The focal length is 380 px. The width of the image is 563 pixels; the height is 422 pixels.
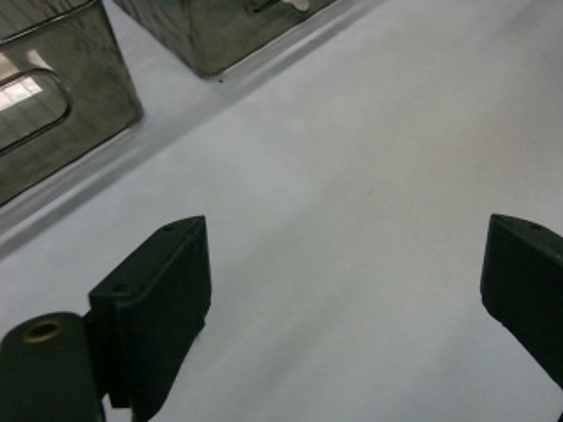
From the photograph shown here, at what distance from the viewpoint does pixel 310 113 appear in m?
0.238

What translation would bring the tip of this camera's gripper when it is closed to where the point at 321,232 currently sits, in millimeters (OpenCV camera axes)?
(2, 4, 94)

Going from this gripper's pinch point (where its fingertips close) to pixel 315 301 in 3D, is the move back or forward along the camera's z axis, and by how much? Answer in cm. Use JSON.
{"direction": "forward", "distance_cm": 7.8}

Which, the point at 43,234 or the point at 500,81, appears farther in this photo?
the point at 500,81

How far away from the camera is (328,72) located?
0.829 feet

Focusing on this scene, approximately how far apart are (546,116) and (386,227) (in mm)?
151

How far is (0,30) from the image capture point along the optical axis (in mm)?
250

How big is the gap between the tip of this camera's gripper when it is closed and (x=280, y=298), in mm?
88

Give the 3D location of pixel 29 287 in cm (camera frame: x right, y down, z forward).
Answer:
(-11.7, 3.6, 18.8)

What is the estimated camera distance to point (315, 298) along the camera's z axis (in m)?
0.191

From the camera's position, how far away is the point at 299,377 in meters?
0.176

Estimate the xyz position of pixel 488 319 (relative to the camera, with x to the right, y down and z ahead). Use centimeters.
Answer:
(10.8, 5.6, 18.9)

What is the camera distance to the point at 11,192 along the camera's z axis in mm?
199

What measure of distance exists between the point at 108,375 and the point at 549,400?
0.663 feet

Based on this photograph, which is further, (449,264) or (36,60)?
(449,264)

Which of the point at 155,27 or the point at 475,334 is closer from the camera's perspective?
the point at 475,334

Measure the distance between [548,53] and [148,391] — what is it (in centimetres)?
34.2

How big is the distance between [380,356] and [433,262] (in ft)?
0.191

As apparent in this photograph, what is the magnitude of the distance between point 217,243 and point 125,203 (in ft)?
0.174

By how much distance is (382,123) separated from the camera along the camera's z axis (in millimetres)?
238

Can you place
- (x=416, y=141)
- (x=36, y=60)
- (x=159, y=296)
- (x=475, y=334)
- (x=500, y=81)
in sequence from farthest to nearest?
(x=500, y=81) → (x=416, y=141) → (x=475, y=334) → (x=36, y=60) → (x=159, y=296)

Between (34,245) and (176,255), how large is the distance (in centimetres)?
15.2

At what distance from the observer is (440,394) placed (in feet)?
0.570

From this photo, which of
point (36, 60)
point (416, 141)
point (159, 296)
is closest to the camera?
point (159, 296)

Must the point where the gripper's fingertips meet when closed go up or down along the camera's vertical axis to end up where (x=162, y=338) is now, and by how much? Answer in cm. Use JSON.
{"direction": "down", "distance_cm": 1.7}

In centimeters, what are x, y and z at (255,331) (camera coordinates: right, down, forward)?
(-1.2, 5.7, 18.4)

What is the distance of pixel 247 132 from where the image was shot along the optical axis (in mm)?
230
